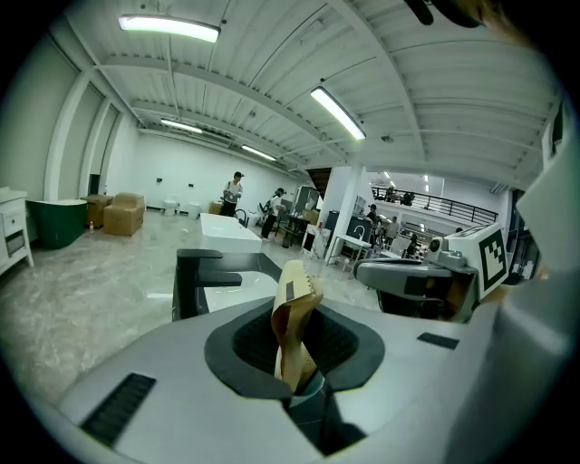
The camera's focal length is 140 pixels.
From where the picture was taken, the spot at (x=170, y=294) is about 4 feet away.
From where the picture was taken, the spot at (x=286, y=138) is about 12 feet away.
From where the picture was taken, the spot at (x=371, y=305) is about 7 feet away.
From where the picture was taken, the spot at (x=173, y=148) is about 12 feet away.
From where the picture was taken, the spot at (x=166, y=216) is about 12 feet away.
From where the picture was taken, the spot at (x=343, y=130) is about 9 feet away.
The straight-line distance between the spot at (x=173, y=148) and the spot at (x=166, y=216) is 8 feet.
Seen from the camera, the spot at (x=168, y=217) lies at a depth of 12 feet.
